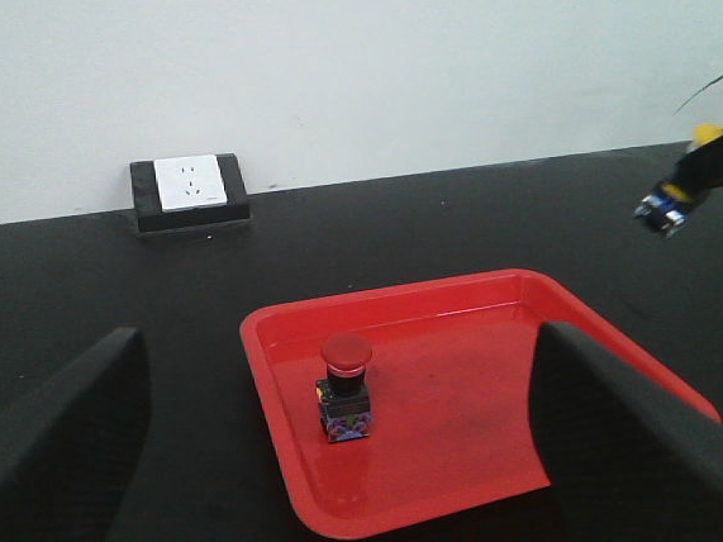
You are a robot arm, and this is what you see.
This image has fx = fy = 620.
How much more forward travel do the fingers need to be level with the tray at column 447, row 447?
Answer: 278 millimetres.
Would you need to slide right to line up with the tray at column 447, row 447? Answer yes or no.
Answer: Yes.
